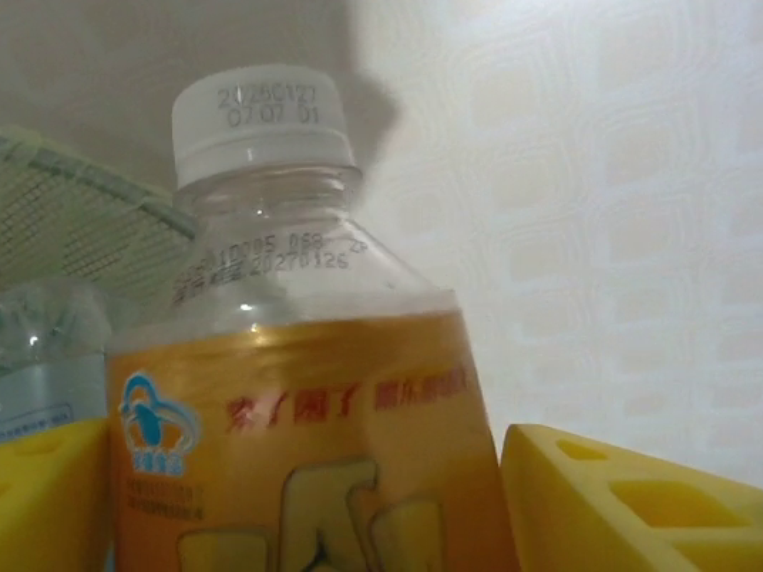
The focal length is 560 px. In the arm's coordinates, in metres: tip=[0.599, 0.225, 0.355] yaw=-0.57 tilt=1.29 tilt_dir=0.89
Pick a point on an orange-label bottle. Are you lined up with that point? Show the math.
Orange-label bottle: at (295, 316)
Spot straight below the gripper: (312, 451)
Offset right in the picture ≈ -0.013 m
Offset up in the picture ≈ 0.004 m
Picture right, in the arm's axes = (cos(yaw), sin(yaw)) = (cos(-0.57), sin(-0.57)) = (0.842, -0.540)
Picture up, in the arm's axes = (-sin(yaw), cos(yaw)) = (0.540, 0.842)
Move = offset right × picture right + offset up × picture up = -0.013 × (0.842, -0.540) + 0.004 × (0.540, 0.842) = (-0.009, 0.010) m
Goal = tip + move = (0.599, 0.225) + (-0.009, 0.010) = (0.590, 0.235) m
Distance to move = √((-0.009)² + 0.010²) = 0.013 m
Lined up (within 0.02 m)? 0.013 < 0.02, so yes
